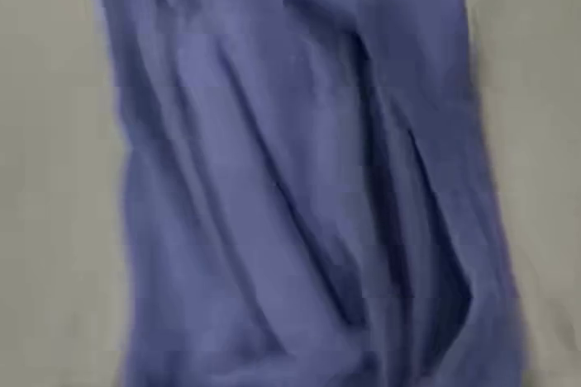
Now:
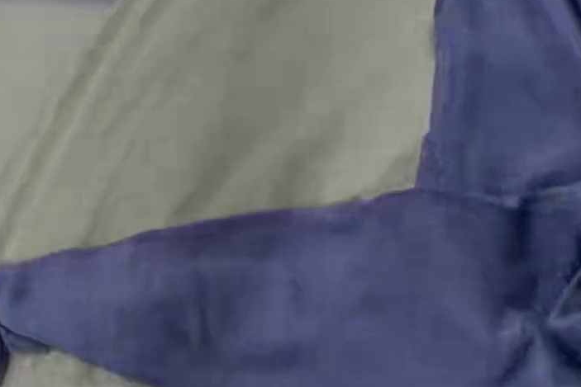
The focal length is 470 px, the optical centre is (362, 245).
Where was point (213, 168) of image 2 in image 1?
[21, 348]
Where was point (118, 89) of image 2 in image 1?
out of view
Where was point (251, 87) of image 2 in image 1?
[27, 270]
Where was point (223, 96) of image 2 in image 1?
[12, 280]
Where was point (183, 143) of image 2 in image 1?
out of view
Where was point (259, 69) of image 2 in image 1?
[29, 253]
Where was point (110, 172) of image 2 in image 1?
out of view
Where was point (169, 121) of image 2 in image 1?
out of view
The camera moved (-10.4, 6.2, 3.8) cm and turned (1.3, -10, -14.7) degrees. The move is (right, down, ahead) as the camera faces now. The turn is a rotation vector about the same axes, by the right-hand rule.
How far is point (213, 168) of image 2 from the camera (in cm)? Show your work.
Same point in image 1: (21, 348)
Lens distortion: too large to triangulate
Depth by eye ≈ 24.3 cm
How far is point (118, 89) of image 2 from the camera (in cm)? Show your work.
Same point in image 1: out of view, so can't triangulate
Depth by eye ≈ 31.5 cm
